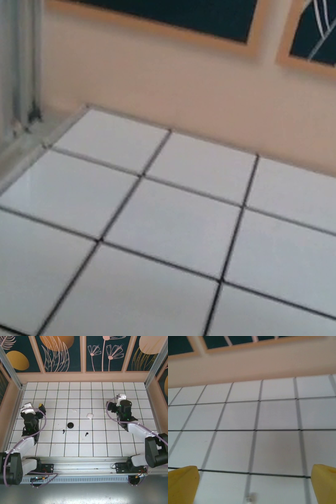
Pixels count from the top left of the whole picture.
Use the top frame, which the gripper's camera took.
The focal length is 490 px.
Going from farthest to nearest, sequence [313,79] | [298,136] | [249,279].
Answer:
[298,136] → [313,79] → [249,279]

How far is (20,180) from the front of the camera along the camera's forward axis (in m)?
0.433

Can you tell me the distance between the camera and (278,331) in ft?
1.100

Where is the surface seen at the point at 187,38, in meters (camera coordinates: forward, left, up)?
(0.494, -0.020, 0.130)

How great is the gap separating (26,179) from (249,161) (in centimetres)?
22.7

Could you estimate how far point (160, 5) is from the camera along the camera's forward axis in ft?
1.589

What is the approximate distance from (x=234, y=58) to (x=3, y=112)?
10.38 inches

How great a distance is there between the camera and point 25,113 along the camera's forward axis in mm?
564

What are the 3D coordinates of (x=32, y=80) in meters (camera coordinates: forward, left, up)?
(0.557, 0.154, 0.099)

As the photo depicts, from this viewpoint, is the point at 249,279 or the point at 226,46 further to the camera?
the point at 226,46

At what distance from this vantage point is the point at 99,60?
0.534m

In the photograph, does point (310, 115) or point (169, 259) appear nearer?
point (169, 259)

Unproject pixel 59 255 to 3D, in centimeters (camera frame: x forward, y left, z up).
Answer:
(36.6, 8.2, -6.6)

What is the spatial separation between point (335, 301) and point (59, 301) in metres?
0.206

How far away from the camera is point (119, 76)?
1.758 feet

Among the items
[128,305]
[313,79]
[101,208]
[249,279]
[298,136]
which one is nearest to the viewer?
[128,305]

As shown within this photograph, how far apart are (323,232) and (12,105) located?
361 mm

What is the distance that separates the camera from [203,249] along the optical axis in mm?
394

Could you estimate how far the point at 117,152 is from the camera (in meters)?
0.494

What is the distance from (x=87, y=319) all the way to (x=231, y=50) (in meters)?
0.296

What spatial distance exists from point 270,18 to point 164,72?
0.122 meters

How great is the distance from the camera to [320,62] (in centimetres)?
46.7

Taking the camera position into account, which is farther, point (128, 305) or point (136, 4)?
point (136, 4)
